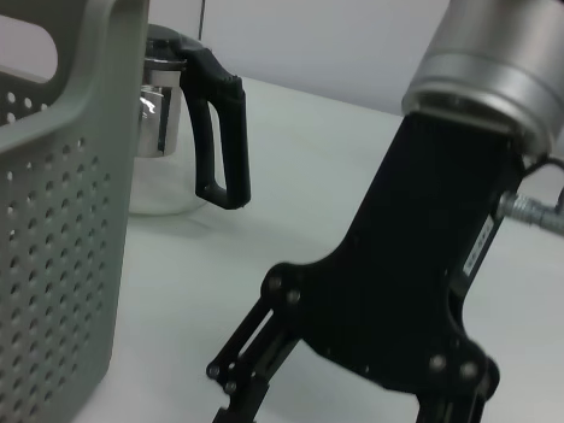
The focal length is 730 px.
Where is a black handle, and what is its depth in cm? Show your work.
Location: (205, 81)
Opposite edges: (207, 50), (229, 209)
Size in the image = √((229 - 207)² + (209 - 50)²) = 161 px
Physical size ≈ 10.8 cm
Distance = focal length · physical size / size in the image = 730 · 10.8 / 161 = 49.0 cm
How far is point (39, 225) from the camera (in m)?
0.253
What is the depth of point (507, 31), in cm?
24.4
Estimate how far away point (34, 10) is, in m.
0.327
